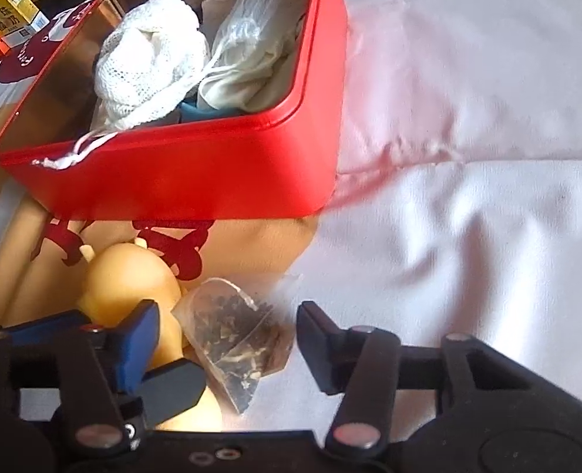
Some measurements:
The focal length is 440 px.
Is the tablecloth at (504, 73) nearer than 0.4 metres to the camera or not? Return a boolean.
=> True
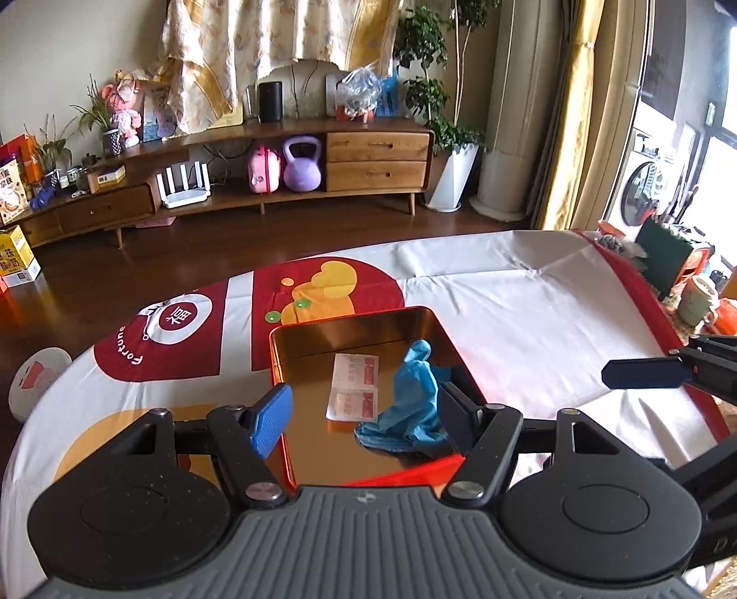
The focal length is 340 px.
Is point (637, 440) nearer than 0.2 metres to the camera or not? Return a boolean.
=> False
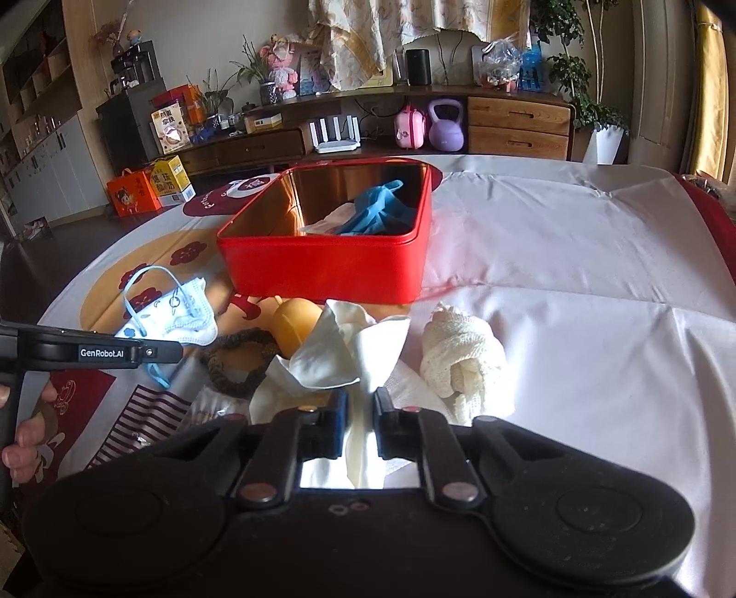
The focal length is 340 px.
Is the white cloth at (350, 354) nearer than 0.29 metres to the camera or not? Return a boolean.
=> True
